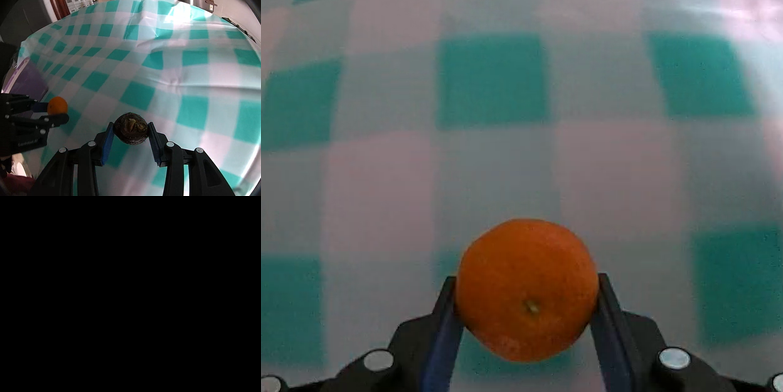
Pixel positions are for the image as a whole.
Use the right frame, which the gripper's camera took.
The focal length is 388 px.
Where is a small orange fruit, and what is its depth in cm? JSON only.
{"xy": [527, 290], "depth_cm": 9.6}
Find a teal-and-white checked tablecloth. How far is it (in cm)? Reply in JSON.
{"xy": [493, 92], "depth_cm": 24.7}
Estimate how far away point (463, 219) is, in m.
0.224
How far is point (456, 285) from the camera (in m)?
0.105
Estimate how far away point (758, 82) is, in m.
0.242
